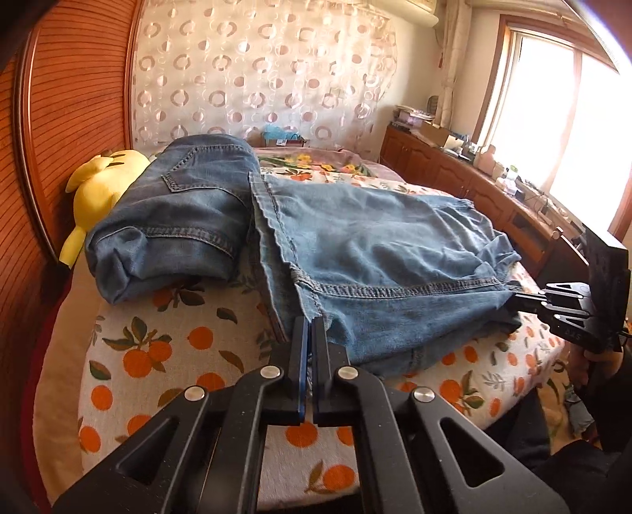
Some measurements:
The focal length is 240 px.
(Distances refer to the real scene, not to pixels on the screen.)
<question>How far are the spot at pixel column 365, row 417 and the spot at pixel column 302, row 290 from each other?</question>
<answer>Roughly 0.09 metres</answer>
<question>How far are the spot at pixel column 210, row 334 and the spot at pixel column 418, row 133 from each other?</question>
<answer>Roughly 2.06 metres</answer>
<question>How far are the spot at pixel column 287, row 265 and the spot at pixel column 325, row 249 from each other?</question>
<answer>Roughly 0.06 metres</answer>
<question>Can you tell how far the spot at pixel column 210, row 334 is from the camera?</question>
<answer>Roughly 0.16 metres</answer>
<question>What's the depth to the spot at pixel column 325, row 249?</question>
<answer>Roughly 0.21 metres</answer>
